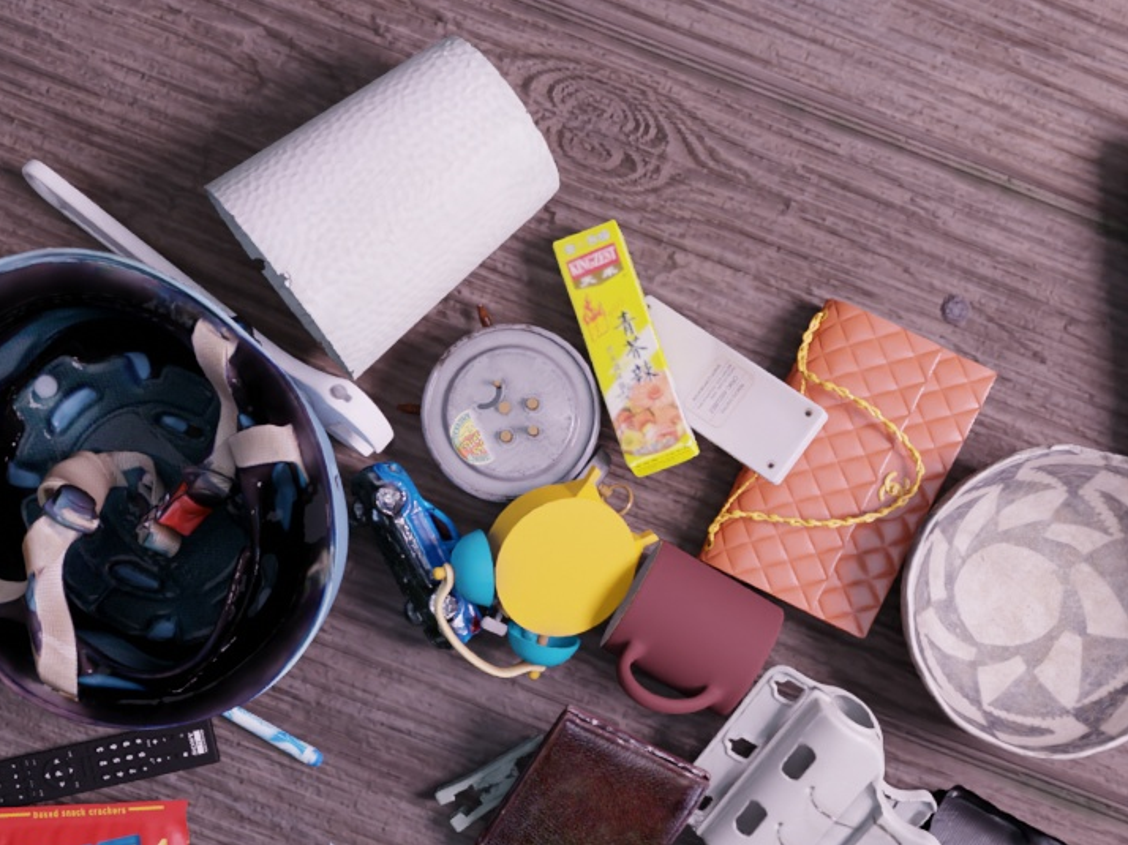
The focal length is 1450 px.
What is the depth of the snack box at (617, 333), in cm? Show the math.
Endpoints: (583, 230), (667, 468)
Actual span: about 14.7 cm
Span in pixels = sqrt((667 - 583)^2 + (468 - 230)^2) = 252 px
Distance from the camera = focal length * actual span / span in pixels = 1450 * 14.7 / 252 = 84.6 cm
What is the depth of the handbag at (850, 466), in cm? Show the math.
Endpoints: (912, 332), (781, 601)
Actual span: about 17.7 cm
Span in pixels = sqrt((912 - 781)^2 + (601 - 332)^2) = 299 px
Distance from the camera = focal length * actual span / span in pixels = 1450 * 17.7 / 299 = 85.8 cm
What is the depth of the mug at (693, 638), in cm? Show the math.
Endpoints: (621, 604), (755, 681)
Actual span: about 8.9 cm
Span in pixels = sqrt((755 - 621)^2 + (681 - 604)^2) = 155 px
Distance from the camera = focal length * actual span / span in pixels = 1450 * 8.9 / 155 = 83.3 cm
